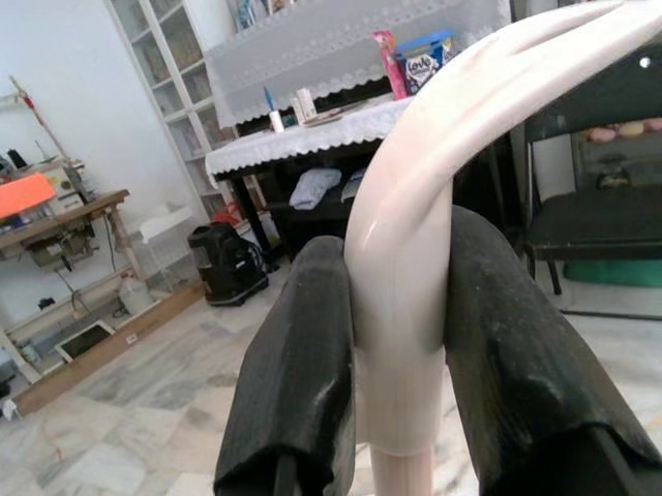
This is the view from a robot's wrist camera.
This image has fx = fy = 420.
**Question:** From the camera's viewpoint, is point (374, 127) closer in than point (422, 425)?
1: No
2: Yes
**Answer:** 1: No

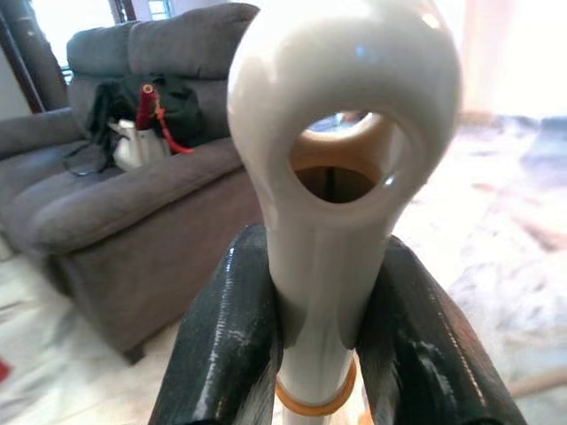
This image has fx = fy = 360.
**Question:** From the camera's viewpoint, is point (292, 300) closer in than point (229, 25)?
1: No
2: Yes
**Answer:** 2: Yes

